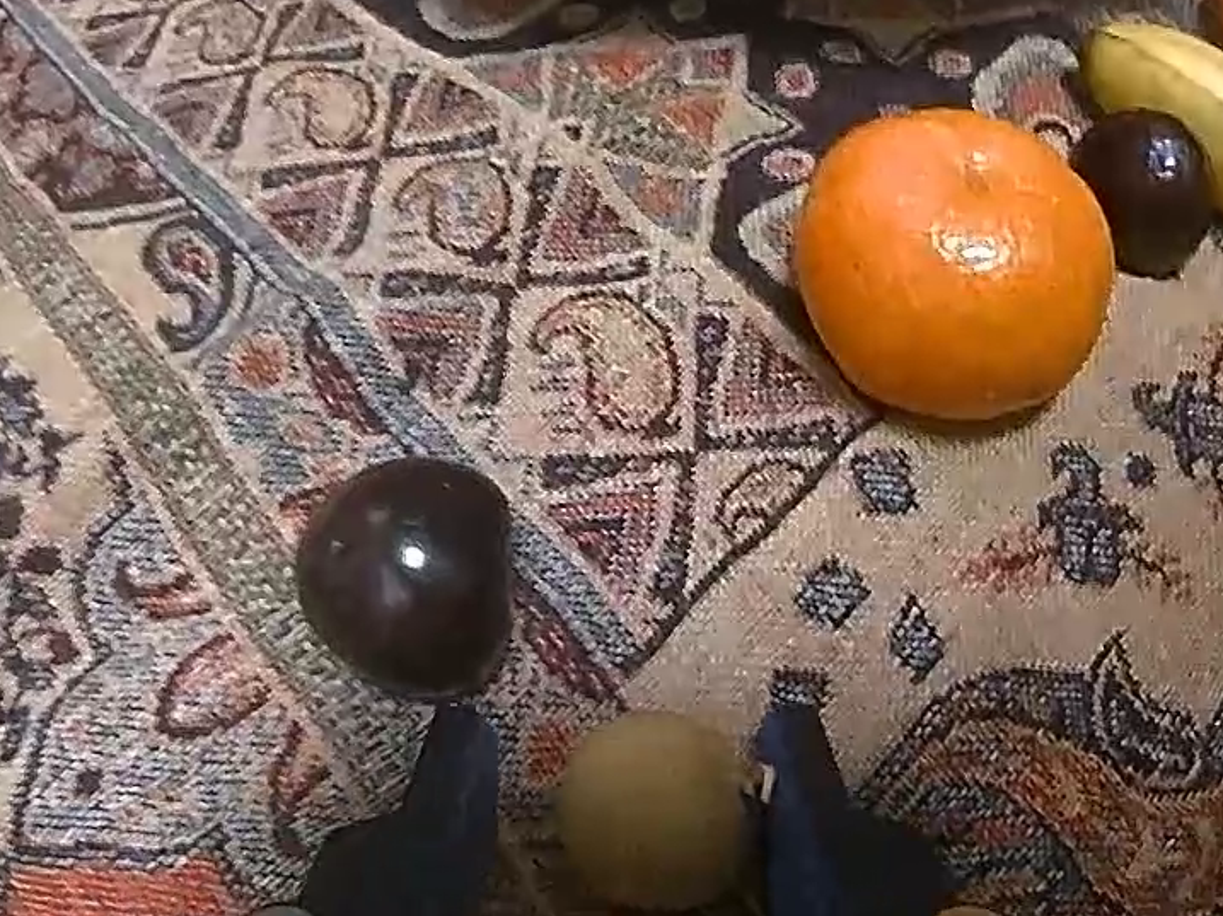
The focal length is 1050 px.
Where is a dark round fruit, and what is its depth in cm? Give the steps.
Position in the image: (401, 563)
Edge pixels: (403, 459), (403, 695)
Size in pixels = 695 − 459 = 236 px
Physical size ≈ 2.9 cm
Depth = focal length × physical size / size in pixels = 1050 × 2.9 / 236 = 12.9 cm
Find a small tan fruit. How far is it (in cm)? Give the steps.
Position in the image: (649, 787)
Edge pixels: (556, 811), (749, 811)
Size in pixels = 749 − 556 = 193 px
Physical size ≈ 2.1 cm
Depth = focal length × physical size / size in pixels = 1050 × 2.1 / 193 = 11.4 cm
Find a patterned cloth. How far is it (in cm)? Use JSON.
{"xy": [127, 178], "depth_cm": 17.9}
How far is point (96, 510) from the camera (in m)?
0.143
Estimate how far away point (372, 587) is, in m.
0.119
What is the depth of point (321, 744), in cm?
12.7
